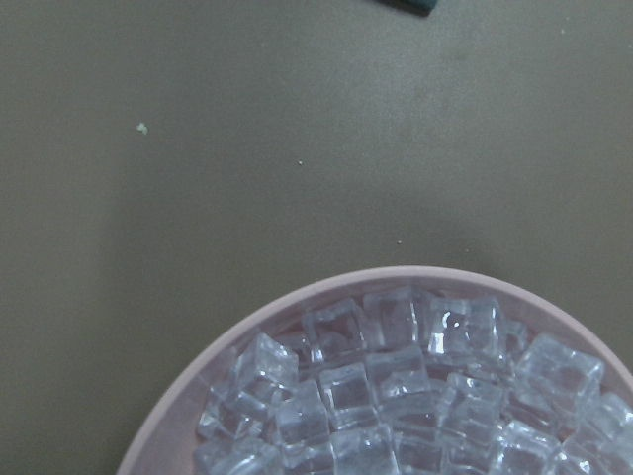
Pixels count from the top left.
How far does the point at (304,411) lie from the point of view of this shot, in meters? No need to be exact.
That's 0.19 meters.

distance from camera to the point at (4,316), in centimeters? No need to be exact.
Maybe 23 centimeters.

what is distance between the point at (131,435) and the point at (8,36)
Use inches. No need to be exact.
Close to 8 inches.

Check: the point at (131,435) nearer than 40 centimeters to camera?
yes

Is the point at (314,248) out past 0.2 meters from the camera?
yes

